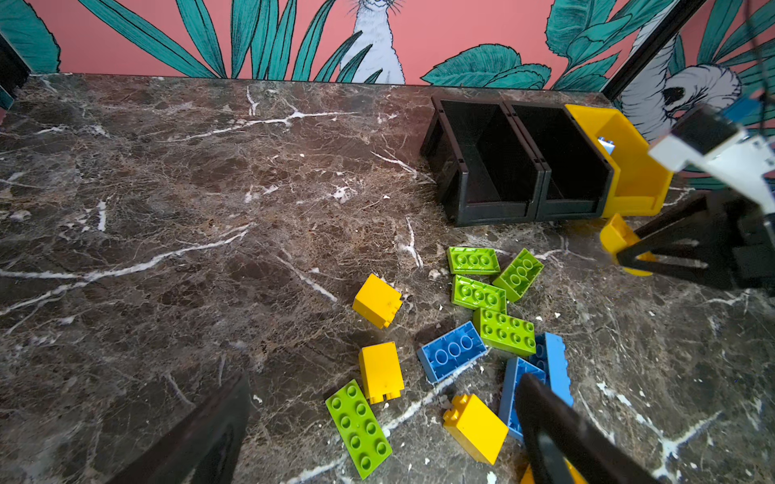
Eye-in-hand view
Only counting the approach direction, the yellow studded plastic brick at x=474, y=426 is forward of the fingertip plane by 7.8 centimeters.
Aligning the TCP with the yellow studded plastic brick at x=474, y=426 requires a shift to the right.
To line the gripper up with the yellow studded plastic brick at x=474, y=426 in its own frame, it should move 8.4 centimeters to the right and 15.8 centimeters down.
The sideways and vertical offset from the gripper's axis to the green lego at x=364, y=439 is 1.1 centimeters to the left and 16.5 centimeters down.
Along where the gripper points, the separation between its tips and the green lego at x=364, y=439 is 7.4 centimeters.
